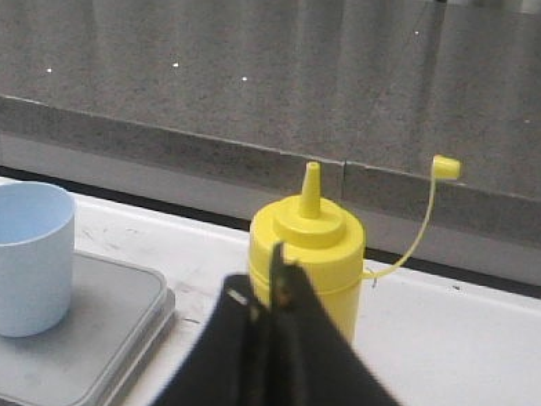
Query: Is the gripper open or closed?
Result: It looks closed.
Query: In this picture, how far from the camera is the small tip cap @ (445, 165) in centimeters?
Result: 32.4
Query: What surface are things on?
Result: A white tabletop.
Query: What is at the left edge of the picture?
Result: It is a light blue cup on a grey metal tray.
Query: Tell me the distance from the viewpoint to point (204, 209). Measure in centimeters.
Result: 66.0
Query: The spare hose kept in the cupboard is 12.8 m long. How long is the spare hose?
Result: 12.8 m
